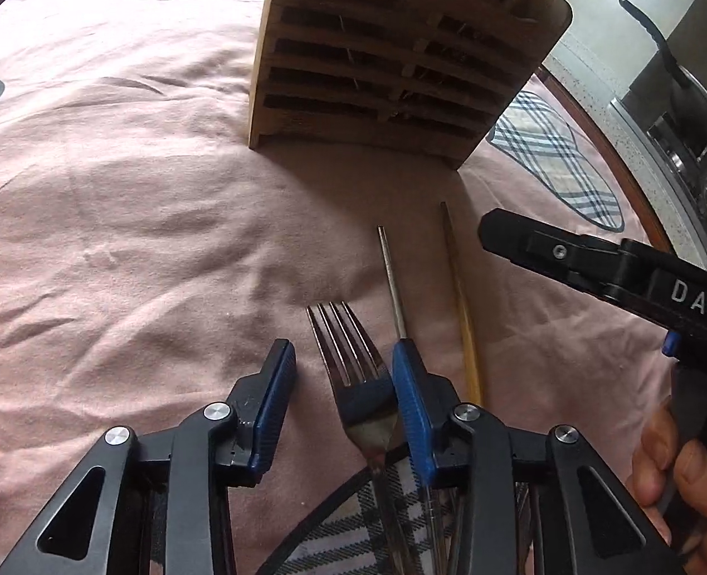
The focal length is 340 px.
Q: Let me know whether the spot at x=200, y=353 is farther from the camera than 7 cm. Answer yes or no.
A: Yes.
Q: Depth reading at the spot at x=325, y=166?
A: Roughly 18 cm.
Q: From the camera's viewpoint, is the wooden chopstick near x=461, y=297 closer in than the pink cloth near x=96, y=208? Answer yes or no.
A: No.
